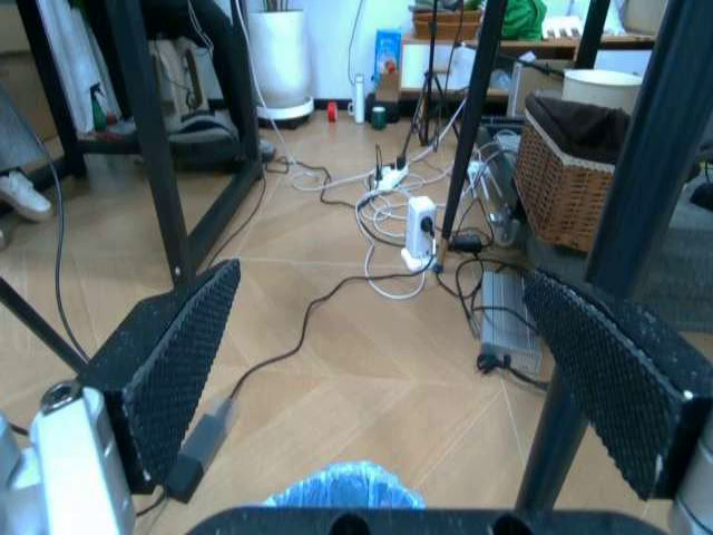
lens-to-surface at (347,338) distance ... 0.94 metres
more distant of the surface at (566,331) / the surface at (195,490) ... the surface at (195,490)
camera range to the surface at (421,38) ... 2.10 metres
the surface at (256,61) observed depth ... 2.08 metres
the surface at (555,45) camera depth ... 2.00 metres
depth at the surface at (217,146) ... 1.59 metres
